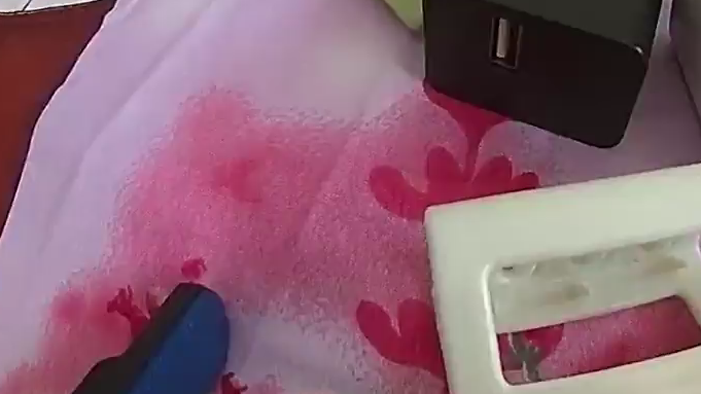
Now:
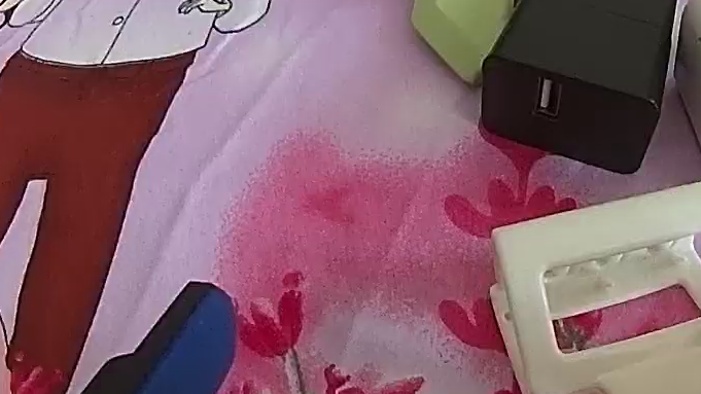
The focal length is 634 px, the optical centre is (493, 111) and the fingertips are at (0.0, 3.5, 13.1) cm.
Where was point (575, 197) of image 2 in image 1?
[538, 172]
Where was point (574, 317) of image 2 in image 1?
[527, 332]
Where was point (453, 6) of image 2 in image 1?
out of view
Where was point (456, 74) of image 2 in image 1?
[400, 19]
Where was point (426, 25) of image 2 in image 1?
out of view
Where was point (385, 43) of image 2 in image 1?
out of view
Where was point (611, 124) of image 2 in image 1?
[587, 82]
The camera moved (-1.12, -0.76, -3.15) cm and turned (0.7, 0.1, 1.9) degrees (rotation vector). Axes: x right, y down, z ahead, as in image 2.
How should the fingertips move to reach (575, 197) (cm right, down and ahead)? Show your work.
Match in image 1: (538, 172)
Lens distortion: small
With the camera's turn undone = (538, 172) rotated by (-0.7, -0.1, -1.9) degrees = (539, 178)
Shift in x = 539 - 575 = -36 px
Pixels from centre = 539 - 493 = 46 px
Depth = (focal length * move right - pixels from centre * move ahead) / shift = (634 * (-1.12) - 46 * (-3.15)) / (-36) = (-710.08 - (-144.9)) / (-36) = -565.18 / (-36) = 15.7 cm
Right of the camera = (x - centre x) * depth / focal length = (575 - 493) * 15.7 / 634 = 2.0 cm
Down from the camera = (y - centre y) * depth / focal length = (197 - 111) * 15.7 / 634 = 2.1 cm
Offset = (right, down, depth) - fingertips = (2.0, 2.1, 15.7) - (0.0, 3.5, 13.1) = (2.0, -1.4, 2.6) cm
Between the fingers? no
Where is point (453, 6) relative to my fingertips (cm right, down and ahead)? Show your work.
Match in image 1: out of view, so can't triangulate
Depth ~ 17.6 cm
Right of the camera = (x - centre x) * depth / focal length = (453 - 493) * 17.6 / 634 = -1.1 cm
Down from the camera = (y - centre y) * depth / focal length = (6 - 111) * 17.6 / 634 = -2.9 cm
Offset = (right, down, depth) - fingertips = (-1.1, -2.9, 17.6) - (0.0, 3.5, 13.1) = (-1.1, -6.4, 4.5) cm
Between the fingers? no
